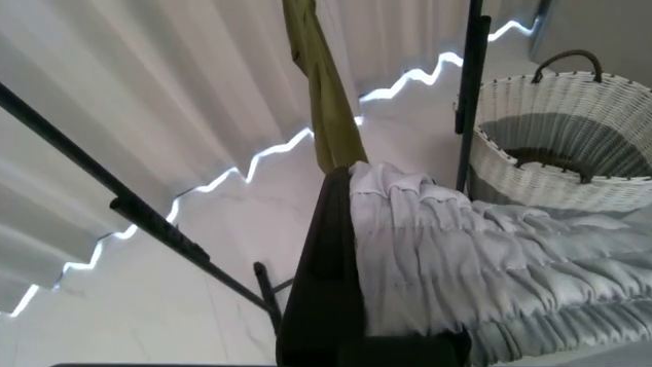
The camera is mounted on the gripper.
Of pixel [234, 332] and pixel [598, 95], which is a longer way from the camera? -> pixel [234, 332]
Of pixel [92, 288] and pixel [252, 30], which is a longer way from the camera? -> pixel [92, 288]
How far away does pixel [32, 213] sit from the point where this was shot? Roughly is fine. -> 1.18 metres
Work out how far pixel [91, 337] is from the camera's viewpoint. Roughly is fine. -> 1.22 metres
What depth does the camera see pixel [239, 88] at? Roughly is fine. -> 1.25 metres
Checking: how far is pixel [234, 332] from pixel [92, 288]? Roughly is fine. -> 0.69 metres
